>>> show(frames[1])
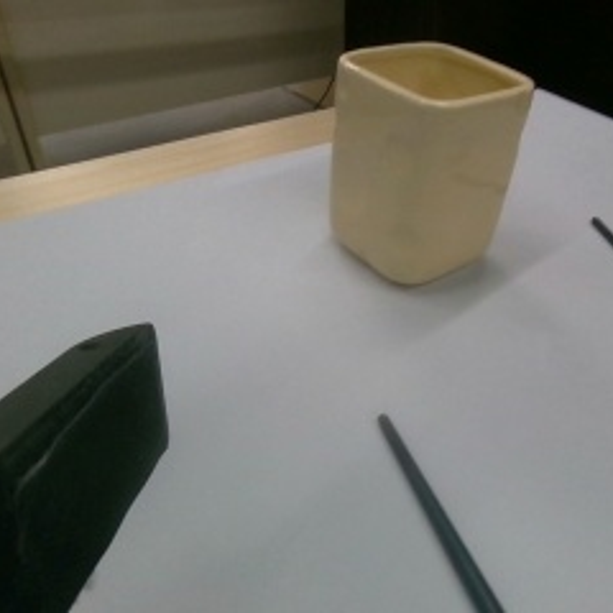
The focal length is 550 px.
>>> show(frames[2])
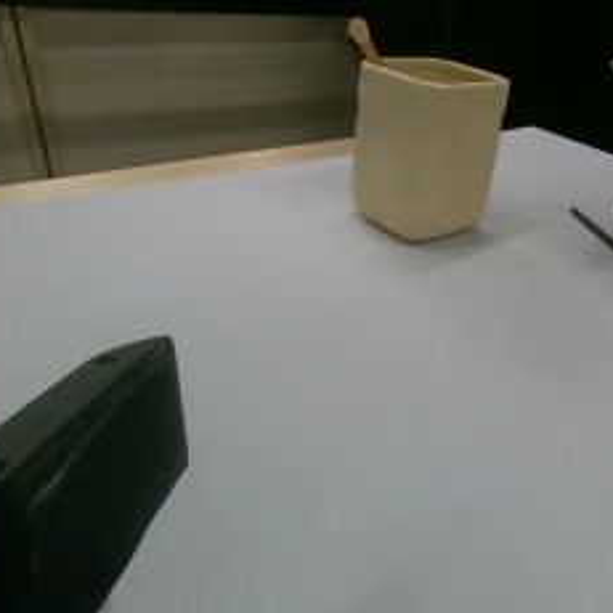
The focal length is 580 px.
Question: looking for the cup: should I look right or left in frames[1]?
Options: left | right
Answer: right

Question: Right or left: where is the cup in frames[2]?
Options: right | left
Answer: right

